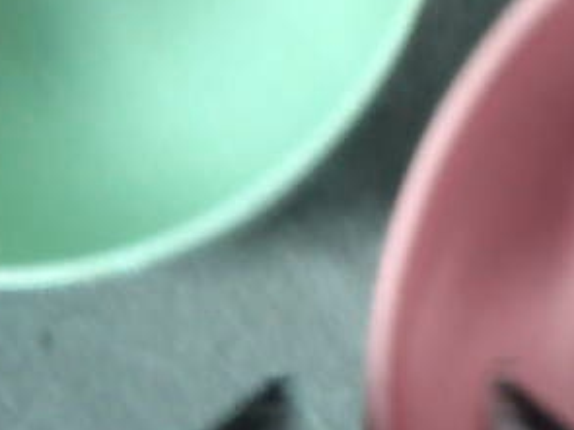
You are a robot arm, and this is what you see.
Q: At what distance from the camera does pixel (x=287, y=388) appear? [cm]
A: Estimated at 12.6 cm.
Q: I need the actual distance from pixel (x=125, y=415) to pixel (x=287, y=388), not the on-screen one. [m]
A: Straight line: 0.103 m.
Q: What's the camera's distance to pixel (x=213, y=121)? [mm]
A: Looks like 216 mm.
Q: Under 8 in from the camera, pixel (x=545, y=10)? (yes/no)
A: Yes.
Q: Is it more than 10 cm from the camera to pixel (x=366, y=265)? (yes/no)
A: Yes.
